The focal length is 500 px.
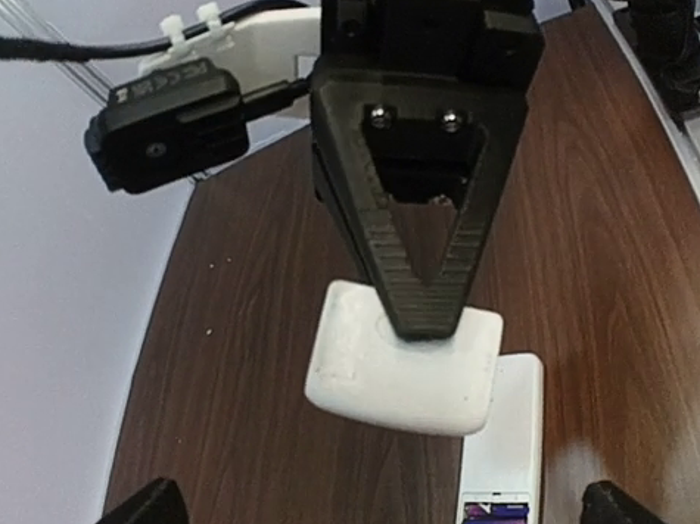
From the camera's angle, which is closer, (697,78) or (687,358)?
(687,358)

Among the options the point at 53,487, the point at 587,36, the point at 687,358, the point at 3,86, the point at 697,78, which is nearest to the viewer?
the point at 687,358

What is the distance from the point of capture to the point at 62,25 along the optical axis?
677 mm

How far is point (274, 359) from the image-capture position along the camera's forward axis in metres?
0.500

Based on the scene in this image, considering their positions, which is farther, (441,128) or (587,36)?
(587,36)

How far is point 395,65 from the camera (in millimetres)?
140

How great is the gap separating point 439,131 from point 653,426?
253 mm

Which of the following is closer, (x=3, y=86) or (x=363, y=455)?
(x=363, y=455)

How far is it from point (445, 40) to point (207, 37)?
0.255 feet

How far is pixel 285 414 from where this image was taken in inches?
17.83

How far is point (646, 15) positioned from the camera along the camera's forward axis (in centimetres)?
35.4

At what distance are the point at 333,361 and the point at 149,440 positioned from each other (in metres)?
0.537

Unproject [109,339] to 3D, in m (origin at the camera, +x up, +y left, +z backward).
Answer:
(-0.116, 0.362, -0.684)

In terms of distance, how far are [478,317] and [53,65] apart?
865 mm

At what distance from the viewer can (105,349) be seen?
67.4 cm

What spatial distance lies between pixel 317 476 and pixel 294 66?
341 millimetres

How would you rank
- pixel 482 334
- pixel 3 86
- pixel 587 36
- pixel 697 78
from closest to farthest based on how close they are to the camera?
pixel 482 334
pixel 697 78
pixel 587 36
pixel 3 86

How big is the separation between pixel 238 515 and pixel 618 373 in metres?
0.353

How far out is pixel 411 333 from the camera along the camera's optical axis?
0.388 feet

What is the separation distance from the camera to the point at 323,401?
0.118 m

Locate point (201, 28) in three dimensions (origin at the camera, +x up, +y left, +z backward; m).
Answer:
(0.077, 0.050, -0.148)

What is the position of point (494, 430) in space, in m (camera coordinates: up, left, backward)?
(-0.114, -0.096, -0.312)

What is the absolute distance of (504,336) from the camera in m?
0.366
